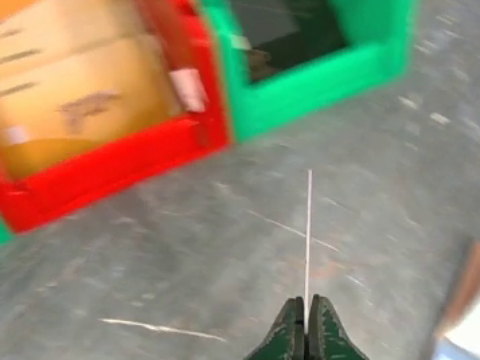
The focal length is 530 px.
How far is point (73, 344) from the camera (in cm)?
28.6
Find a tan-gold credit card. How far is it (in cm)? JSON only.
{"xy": [81, 18], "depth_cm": 28.4}
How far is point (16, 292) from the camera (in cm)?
28.0
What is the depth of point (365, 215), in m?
0.35
